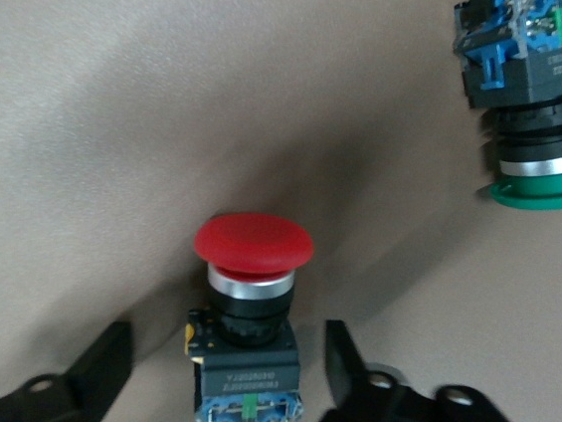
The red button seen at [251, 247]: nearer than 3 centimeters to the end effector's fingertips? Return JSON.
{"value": false}

